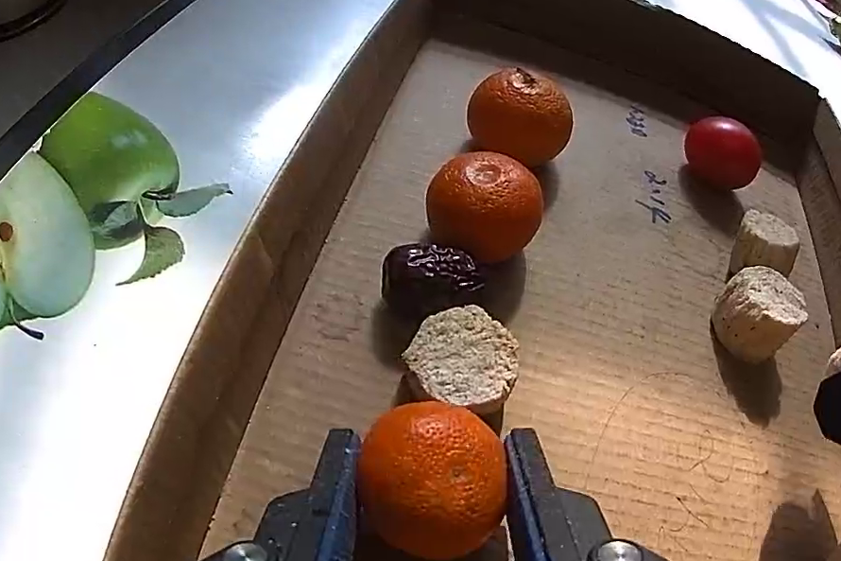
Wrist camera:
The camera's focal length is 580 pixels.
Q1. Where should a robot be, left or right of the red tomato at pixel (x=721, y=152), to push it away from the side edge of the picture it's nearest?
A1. Right

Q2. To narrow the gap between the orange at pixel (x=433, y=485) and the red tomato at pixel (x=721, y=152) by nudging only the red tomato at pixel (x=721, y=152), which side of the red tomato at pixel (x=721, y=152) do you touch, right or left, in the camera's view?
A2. Right

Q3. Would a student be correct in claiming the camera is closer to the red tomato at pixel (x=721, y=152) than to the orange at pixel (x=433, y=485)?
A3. No

